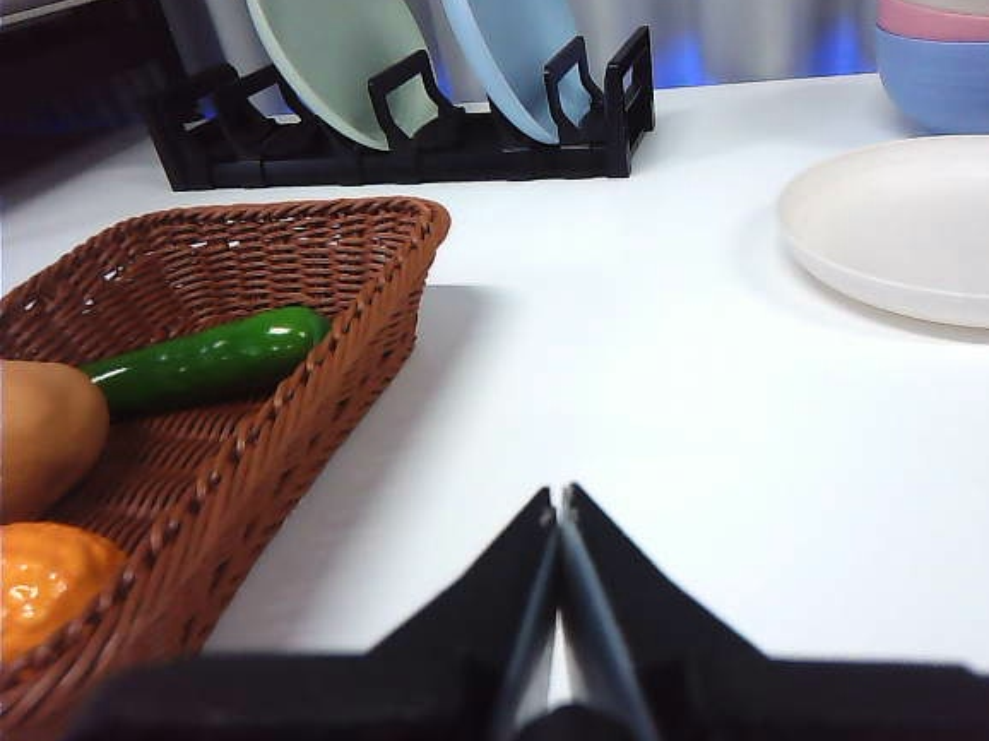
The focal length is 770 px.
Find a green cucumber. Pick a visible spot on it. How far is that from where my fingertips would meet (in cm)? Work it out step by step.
Where the fingertips would meet: at (560, 506), depth ≈ 13.4 cm
Green cucumber: at (214, 361), depth ≈ 33.3 cm
Forward = object depth - fingertip depth = 33.3 - 13.4 = 19.9 cm
Right of the fingertips ≈ -14.9 cm
Down from the fingertips ≈ -2.4 cm
Distance = √(forward² + right² + down²) = √(19.9² + (-14.9)² + (-2.4)²) = 25.0 cm
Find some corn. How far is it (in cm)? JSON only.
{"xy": [43, 584], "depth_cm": 21.1}
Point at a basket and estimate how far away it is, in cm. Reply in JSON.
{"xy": [293, 394], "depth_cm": 26.2}
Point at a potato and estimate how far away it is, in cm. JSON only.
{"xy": [43, 437], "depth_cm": 27.2}
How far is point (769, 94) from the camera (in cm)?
68.9
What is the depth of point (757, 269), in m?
0.42
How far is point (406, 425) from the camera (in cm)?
34.2
